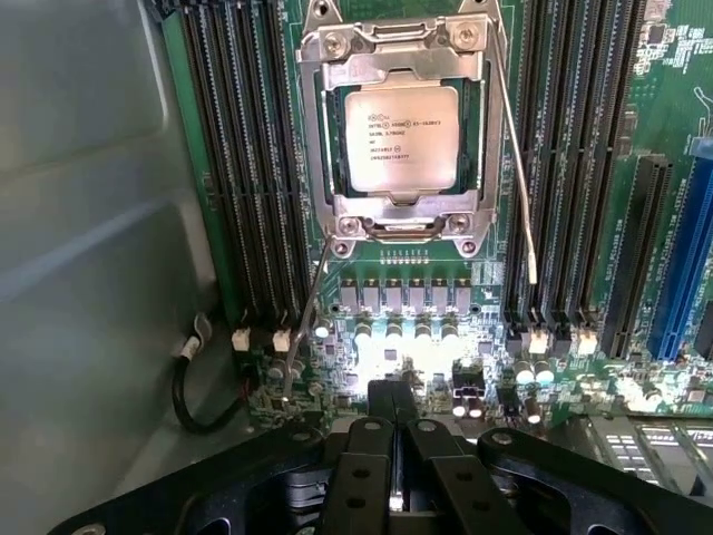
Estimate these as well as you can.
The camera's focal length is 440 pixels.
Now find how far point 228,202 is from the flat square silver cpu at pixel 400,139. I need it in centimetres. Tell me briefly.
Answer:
Roughly 8.0 centimetres.
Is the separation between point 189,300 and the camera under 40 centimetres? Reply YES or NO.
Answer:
YES.
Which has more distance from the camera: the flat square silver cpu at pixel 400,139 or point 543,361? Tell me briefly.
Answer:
I'd go with point 543,361.
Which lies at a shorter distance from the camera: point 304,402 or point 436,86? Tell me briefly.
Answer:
Point 436,86 is closest.
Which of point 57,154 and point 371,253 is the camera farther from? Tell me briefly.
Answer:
That's point 371,253.
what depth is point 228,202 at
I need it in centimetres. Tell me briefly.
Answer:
It's roughly 19.5 centimetres from the lens.
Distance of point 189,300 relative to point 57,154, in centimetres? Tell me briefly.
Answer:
About 9.3 centimetres, straight-line.
